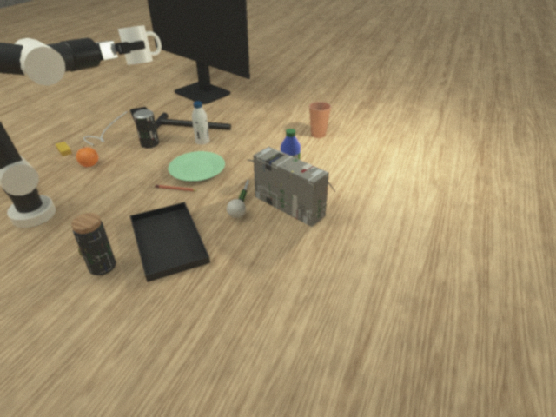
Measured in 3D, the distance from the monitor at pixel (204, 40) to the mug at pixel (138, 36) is 0.60m.
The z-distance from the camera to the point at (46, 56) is 0.92m.
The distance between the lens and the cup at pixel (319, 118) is 1.45m.
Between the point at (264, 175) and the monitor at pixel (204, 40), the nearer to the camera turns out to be the point at (264, 175).
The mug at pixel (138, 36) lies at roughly 1.12m from the camera.
